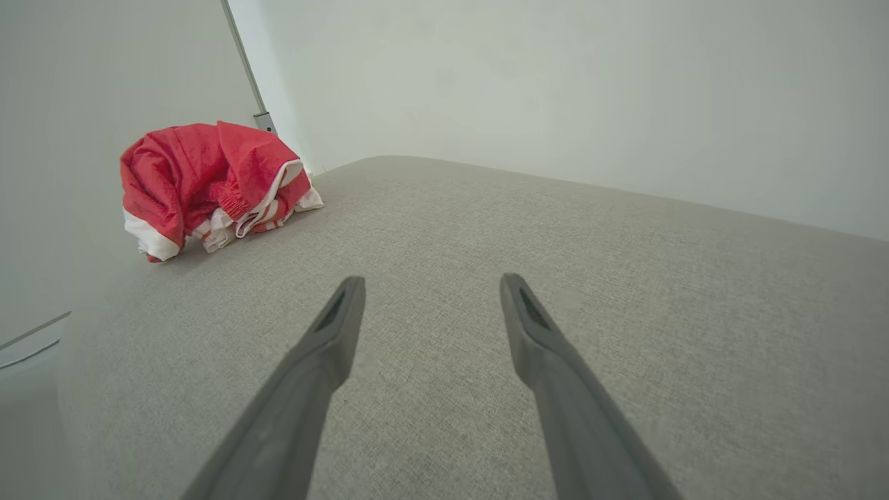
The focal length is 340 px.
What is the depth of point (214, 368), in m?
0.23
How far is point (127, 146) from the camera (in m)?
0.77
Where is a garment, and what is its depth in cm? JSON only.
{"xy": [217, 185], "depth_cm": 34.2}
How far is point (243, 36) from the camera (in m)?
0.88
